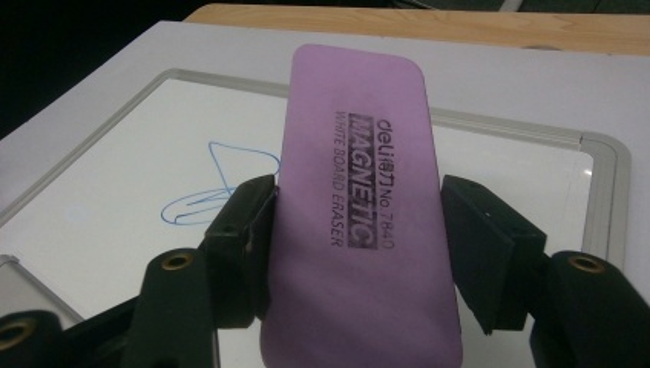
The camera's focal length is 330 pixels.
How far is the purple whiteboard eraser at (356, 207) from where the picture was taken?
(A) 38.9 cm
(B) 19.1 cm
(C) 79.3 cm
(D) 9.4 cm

(D)

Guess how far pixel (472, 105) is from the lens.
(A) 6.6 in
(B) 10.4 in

(B)

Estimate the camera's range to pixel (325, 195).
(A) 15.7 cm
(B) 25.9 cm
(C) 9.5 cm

(C)

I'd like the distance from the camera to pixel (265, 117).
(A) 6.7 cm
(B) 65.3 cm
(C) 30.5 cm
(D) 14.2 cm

(C)

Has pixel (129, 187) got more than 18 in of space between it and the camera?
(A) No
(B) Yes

(A)

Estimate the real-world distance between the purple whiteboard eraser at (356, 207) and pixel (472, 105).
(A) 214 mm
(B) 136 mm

(A)

